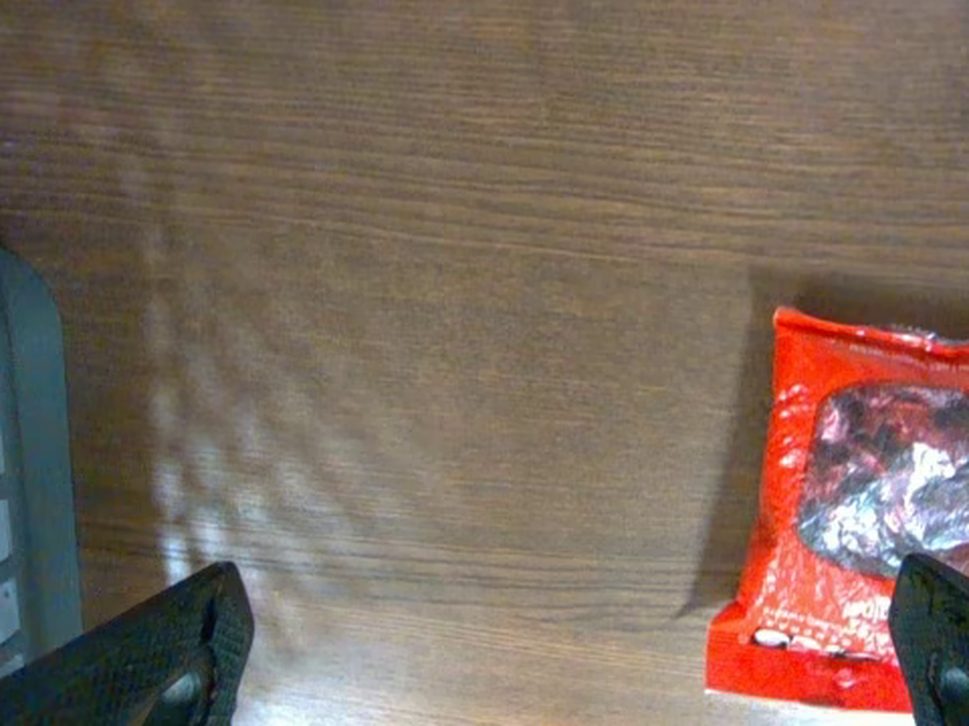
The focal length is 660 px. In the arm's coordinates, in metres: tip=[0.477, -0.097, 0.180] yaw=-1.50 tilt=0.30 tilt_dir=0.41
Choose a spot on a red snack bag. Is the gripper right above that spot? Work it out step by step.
Red snack bag: pixel (911, 414)
Going straight down, the gripper lands at: (619, 367)
Gap right in the picture ≈ 0.110 m
Gap up in the picture ≈ -0.010 m
Picture right, in the arm's axes = (cos(yaw), sin(yaw)) = (cos(-1.50), sin(-1.50)) = (0.071, -0.997)
Picture up, in the arm's axes = (-sin(yaw), cos(yaw)) = (0.997, 0.071)
Move = gap right · picture right + gap up · picture up = 0.110 · (0.071, -0.997) + (-0.010) · (0.997, 0.071) = (-0.002, -0.110) m
New position = tip + move = (0.477, -0.097) + (-0.002, -0.110) = (0.475, -0.207) m
Distance to move = √((-0.002)² + (-0.110)²) = 0.110 m
Lined up (within 0.02 m)? 0.110 ≥ 0.02, so no
